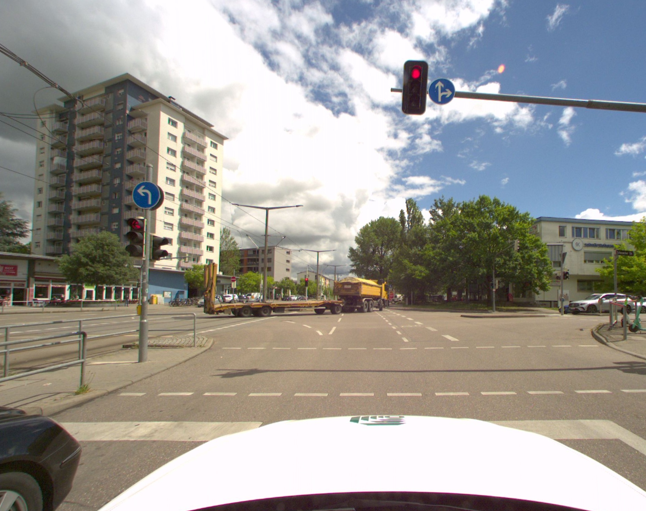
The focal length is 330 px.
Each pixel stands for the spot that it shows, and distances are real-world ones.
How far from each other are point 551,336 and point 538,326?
10.4 feet

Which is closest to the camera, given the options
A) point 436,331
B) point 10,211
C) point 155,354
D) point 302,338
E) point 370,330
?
point 155,354

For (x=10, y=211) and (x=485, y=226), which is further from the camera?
(x=10, y=211)

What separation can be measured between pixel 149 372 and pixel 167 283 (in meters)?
60.3

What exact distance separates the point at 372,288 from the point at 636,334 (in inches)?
871

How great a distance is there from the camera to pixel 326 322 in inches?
701

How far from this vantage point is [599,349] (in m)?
7.22

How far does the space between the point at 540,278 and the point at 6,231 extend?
8435 centimetres

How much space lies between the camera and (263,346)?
9.58 meters

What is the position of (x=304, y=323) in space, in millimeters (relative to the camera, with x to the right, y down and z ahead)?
(-873, 3518, 17577)

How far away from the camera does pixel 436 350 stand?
812 centimetres

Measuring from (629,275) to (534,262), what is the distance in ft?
31.2

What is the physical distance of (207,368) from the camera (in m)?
7.07

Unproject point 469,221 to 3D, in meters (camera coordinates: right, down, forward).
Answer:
(15.45, -3.58, 33.46)

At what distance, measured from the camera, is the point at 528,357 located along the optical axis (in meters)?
6.71

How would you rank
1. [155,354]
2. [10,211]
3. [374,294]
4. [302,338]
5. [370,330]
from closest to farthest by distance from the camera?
[155,354], [302,338], [370,330], [374,294], [10,211]

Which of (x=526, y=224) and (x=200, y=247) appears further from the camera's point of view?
(x=200, y=247)

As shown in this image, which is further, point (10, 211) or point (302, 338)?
point (10, 211)

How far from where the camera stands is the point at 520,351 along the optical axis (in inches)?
290

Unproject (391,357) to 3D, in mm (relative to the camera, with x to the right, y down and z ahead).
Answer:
(1617, 2351, 7448)

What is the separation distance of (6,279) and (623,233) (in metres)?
75.5

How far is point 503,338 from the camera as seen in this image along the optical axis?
31.6ft

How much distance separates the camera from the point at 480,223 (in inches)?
1305
